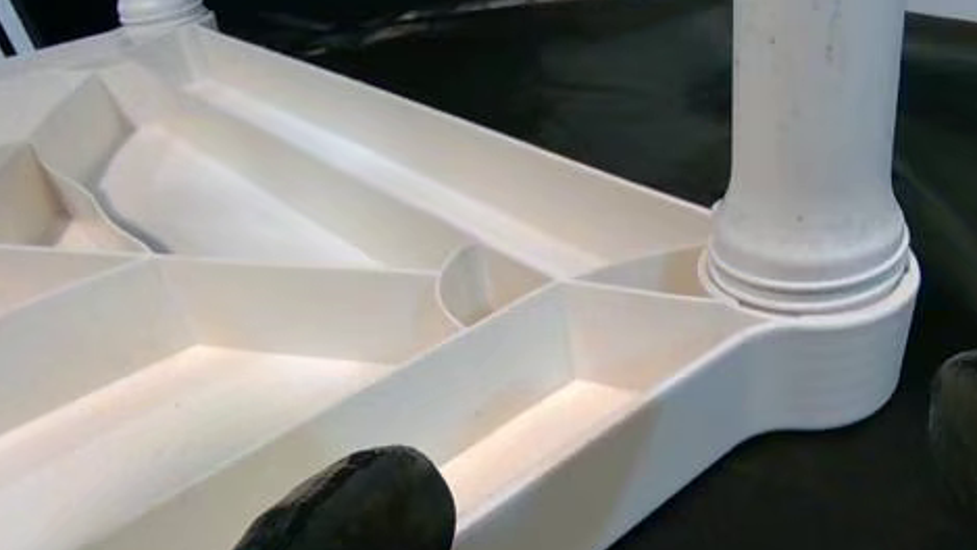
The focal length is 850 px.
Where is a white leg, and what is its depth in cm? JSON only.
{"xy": [809, 240], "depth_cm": 18.2}
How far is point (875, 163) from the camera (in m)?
0.178
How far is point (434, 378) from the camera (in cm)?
18.5
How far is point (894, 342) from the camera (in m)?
0.193
